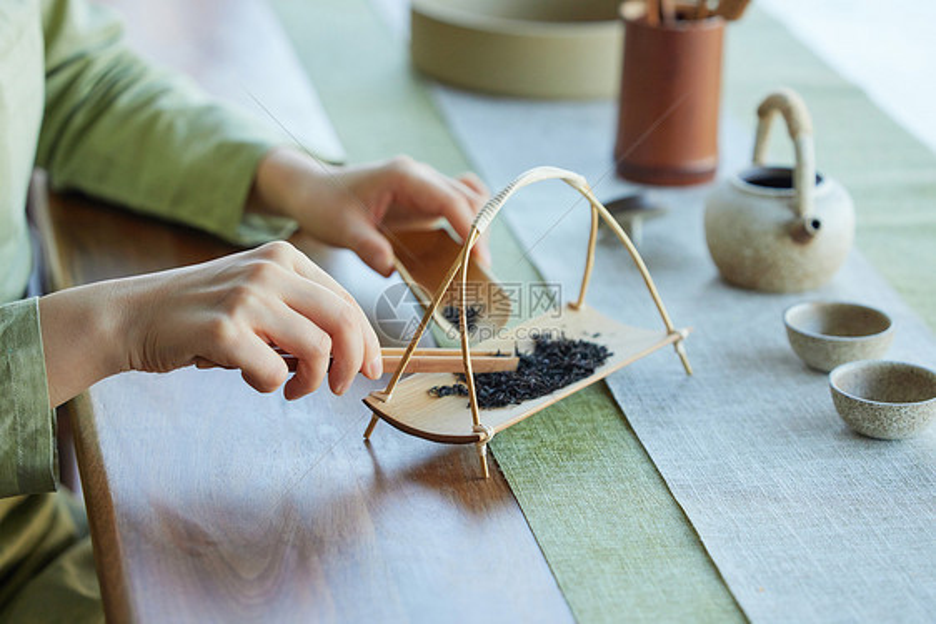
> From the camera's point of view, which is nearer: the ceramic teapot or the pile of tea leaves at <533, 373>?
The pile of tea leaves is closer to the camera.
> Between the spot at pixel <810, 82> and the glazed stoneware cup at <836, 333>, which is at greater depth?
Probably the spot at pixel <810, 82>.
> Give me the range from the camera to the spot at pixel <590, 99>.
I'd estimate 1.72 m.
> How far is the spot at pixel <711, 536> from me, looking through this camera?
Approximately 1.00 m.
